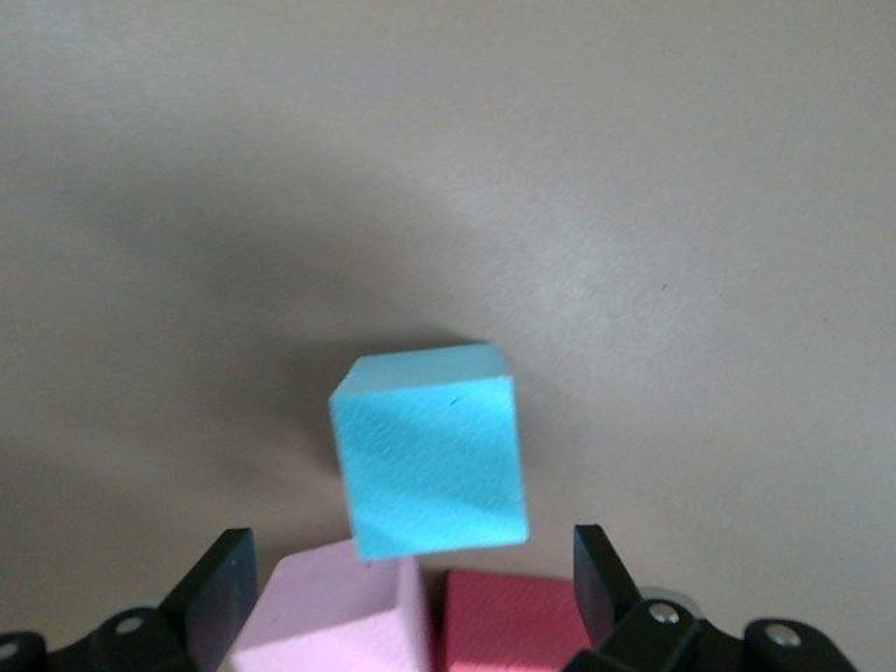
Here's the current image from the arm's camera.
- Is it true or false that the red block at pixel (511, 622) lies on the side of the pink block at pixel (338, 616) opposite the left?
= true
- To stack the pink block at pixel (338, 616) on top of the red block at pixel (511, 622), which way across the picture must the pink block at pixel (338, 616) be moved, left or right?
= right
